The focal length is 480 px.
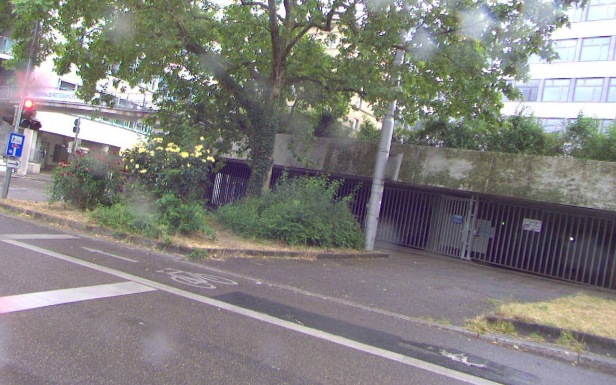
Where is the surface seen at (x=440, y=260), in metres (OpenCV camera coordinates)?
(4.79, 2.38, 18.11)

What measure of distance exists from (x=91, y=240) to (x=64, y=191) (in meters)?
3.77

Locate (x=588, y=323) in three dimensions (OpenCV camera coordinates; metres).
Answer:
(4.21, 1.91, 7.71)

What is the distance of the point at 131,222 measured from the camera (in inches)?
409

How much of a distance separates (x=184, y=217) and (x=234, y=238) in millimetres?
1888

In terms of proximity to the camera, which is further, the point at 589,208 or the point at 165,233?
the point at 589,208

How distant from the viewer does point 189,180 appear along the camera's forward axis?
1080cm

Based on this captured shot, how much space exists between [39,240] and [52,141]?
4502 centimetres

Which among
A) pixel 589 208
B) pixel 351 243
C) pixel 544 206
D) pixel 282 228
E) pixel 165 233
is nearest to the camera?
pixel 165 233

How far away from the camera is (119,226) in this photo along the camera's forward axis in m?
10.4

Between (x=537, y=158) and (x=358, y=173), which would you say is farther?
(x=358, y=173)

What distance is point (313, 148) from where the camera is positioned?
2263 cm

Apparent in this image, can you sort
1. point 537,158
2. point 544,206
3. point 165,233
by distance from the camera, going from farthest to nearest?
1. point 544,206
2. point 537,158
3. point 165,233

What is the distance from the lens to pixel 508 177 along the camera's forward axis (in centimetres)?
1791

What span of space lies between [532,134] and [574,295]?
736cm

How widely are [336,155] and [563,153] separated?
8.71m

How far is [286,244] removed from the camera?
12.6m

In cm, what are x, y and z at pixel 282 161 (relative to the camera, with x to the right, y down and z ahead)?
(-130, -148, 2346)

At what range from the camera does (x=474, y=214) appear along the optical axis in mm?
19365

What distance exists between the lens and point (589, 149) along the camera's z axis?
17396mm

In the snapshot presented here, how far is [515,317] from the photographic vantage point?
7314 mm

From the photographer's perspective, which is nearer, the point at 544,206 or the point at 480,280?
the point at 480,280

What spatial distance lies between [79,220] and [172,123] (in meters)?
9.06
